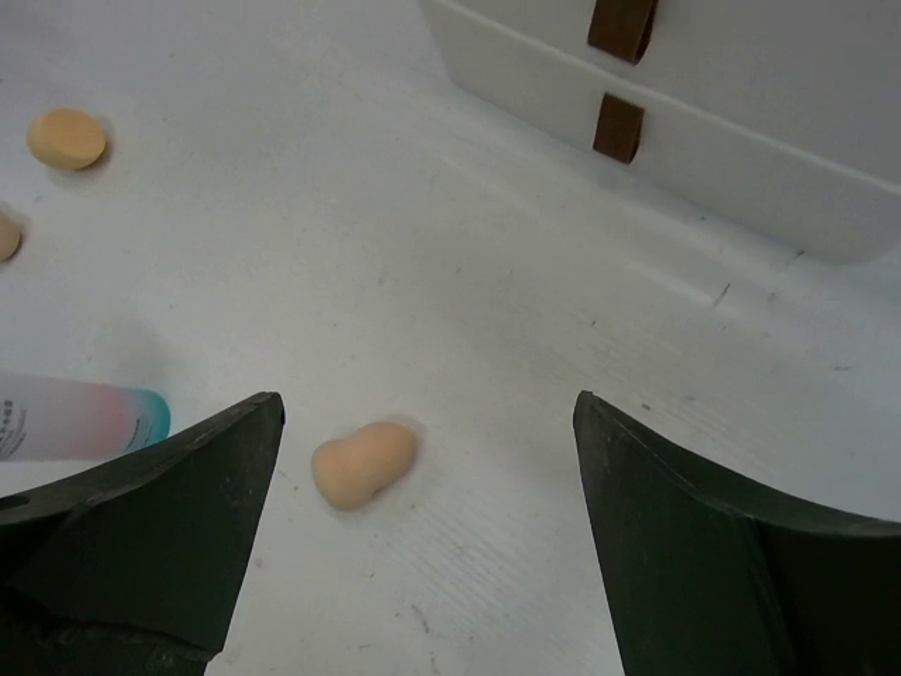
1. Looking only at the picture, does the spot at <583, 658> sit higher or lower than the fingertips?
lower
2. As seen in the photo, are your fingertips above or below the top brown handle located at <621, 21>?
below
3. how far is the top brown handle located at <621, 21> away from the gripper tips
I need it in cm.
15.5 centimetres
